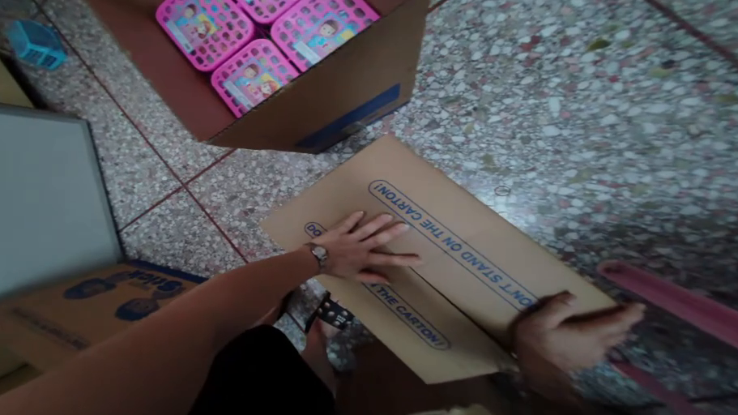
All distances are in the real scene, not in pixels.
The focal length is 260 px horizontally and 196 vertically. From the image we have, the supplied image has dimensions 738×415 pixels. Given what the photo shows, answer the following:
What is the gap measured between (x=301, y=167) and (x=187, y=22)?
1.559ft

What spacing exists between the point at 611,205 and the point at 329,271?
62.9cm

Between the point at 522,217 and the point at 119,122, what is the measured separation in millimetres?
1335

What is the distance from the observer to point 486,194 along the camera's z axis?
2.236 ft

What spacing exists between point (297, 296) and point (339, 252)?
0.551m

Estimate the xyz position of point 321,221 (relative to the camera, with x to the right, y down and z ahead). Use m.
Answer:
(-0.080, 0.029, 0.417)

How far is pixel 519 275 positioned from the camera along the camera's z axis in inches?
16.16

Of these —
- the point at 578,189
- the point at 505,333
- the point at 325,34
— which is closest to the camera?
the point at 325,34

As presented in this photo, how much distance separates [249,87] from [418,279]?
47.6 cm

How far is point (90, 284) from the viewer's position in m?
0.705

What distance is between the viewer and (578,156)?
2.111 feet

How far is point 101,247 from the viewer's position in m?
0.805

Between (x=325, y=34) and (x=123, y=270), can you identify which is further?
(x=123, y=270)

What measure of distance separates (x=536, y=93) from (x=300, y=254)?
659mm

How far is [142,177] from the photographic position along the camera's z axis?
0.785 m

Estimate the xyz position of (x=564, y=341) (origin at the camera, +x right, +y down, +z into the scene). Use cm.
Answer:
(21.7, 20.3, 39.7)

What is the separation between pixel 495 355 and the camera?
1.441 feet

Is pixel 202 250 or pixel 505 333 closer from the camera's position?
pixel 505 333

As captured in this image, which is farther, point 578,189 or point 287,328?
point 287,328

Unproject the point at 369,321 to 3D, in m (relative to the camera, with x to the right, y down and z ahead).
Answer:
(-0.008, 0.240, 0.460)

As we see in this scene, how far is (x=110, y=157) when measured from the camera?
2.526 ft

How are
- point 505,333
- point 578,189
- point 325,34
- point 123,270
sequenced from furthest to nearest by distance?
1. point 123,270
2. point 578,189
3. point 505,333
4. point 325,34

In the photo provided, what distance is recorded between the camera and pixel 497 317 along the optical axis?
423 millimetres
